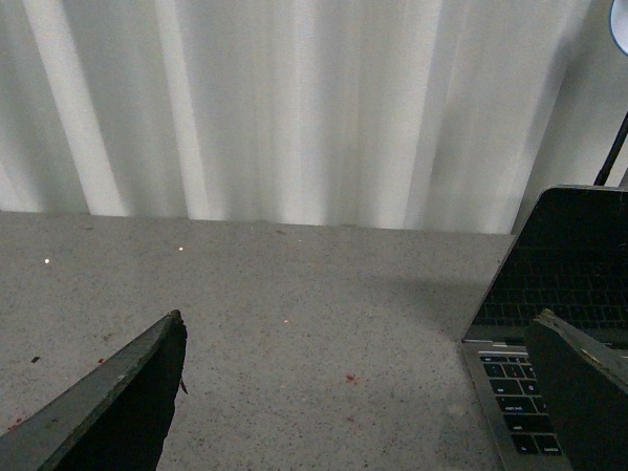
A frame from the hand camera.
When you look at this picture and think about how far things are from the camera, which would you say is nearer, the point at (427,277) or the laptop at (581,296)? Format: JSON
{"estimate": "laptop at (581,296)"}
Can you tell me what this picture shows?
It shows a mostly bare, speckled grey surface in front of a pale curtain, with an open laptop at the right and two dark gripper fingers reaching in from the bottom corners.
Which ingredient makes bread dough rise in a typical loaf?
Yeast
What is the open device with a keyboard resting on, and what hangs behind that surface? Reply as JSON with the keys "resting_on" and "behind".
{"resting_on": "speckled grey tabletop", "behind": "pale curtain"}
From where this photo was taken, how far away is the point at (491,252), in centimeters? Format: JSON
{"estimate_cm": 60.5}
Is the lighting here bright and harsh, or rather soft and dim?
The lighting is rather soft and dim, with muted colours.
